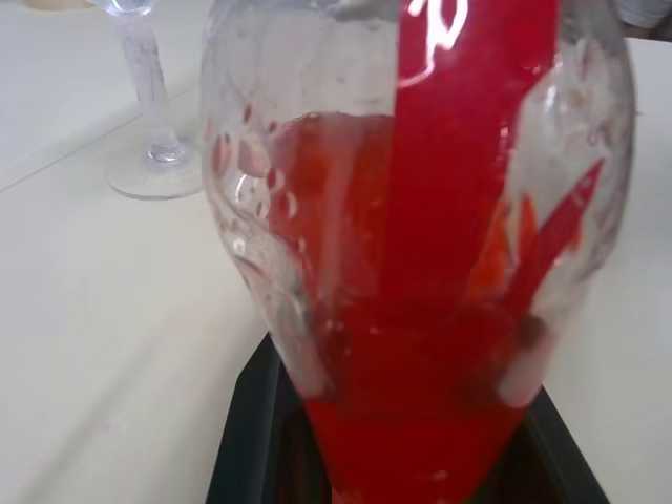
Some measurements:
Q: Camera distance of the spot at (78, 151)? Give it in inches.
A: 10.4 in.
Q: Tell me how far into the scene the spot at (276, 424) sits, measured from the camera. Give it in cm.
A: 6.1 cm.
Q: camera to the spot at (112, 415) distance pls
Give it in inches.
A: 5.5 in.
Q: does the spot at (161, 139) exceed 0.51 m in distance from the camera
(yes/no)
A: No.
